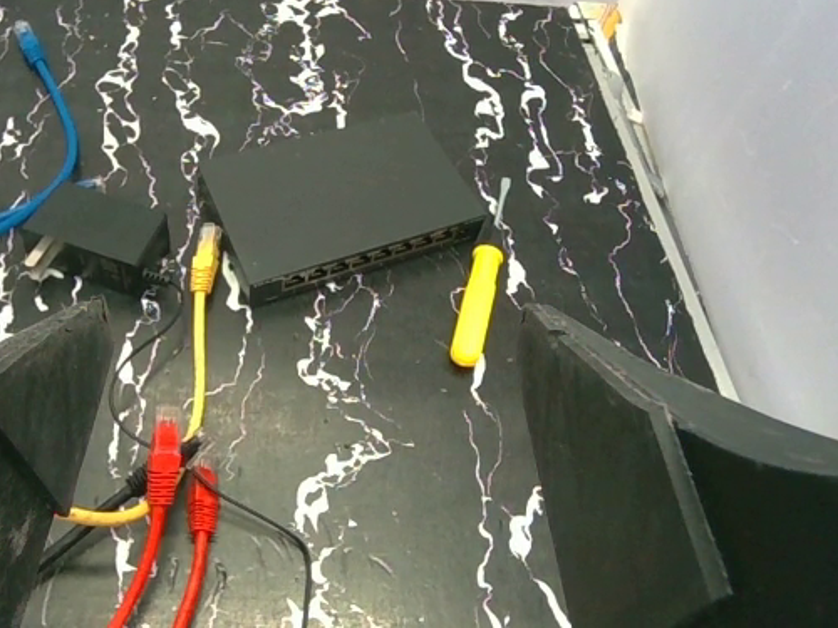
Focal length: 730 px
Input: How much reach is still needed along the approach axis to get level with the yellow screwdriver @ column 476, row 310? I need it in cm.
Output: about 15.6 cm
Input: From fingertips to the yellow plug @ column 210, row 238, what's the distance? I need it in cm.
Output: about 29.4 cm
Input: Is the yellow screwdriver @ column 476, row 310 positioned to the left or right of the gripper in this frame?
Output: right
